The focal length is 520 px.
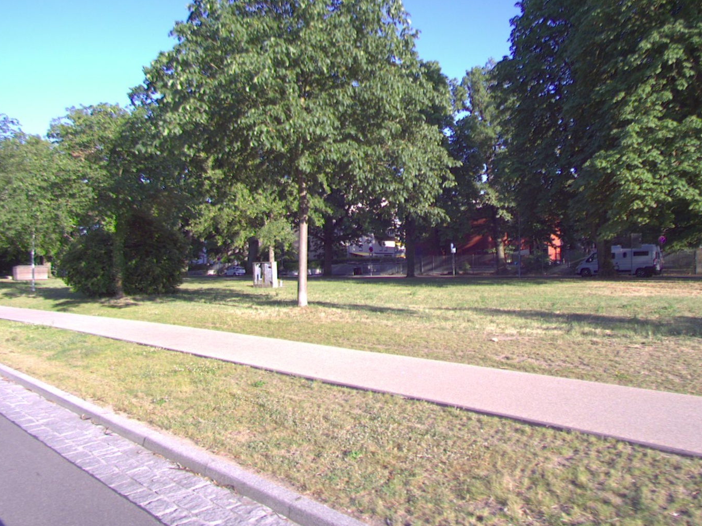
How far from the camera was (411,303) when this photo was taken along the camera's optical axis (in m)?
16.2

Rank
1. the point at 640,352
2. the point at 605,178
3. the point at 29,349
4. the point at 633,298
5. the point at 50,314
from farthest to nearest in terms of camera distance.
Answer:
the point at 605,178
the point at 50,314
the point at 633,298
the point at 29,349
the point at 640,352

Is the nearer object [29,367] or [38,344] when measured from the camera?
[29,367]

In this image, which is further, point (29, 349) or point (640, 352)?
point (29, 349)

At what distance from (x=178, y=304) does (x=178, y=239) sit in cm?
589

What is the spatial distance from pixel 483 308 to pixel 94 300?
48.8 feet

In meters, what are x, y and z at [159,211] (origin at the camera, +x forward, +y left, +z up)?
(18.59, 6.64, 1.75)

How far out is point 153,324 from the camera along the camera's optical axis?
12.4m

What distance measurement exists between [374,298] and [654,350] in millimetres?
11921

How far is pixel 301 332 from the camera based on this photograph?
32.6 feet

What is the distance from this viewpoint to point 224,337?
31.6 feet

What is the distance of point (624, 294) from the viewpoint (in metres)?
16.4

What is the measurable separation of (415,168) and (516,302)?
6.04 metres

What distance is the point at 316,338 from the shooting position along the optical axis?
9.11 metres

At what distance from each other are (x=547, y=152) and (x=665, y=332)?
64.1ft

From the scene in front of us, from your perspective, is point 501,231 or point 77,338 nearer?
point 77,338

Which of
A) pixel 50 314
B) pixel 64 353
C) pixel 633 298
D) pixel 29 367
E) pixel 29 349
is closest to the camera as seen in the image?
pixel 29 367

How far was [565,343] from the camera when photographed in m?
7.16

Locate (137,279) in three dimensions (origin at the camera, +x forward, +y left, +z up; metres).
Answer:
(22.80, 9.02, -0.69)

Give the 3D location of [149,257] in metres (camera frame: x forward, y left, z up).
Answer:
(22.12, 8.30, 0.22)

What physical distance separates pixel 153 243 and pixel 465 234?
20937mm

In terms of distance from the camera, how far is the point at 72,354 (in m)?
8.74

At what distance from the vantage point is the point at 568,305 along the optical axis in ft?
44.3
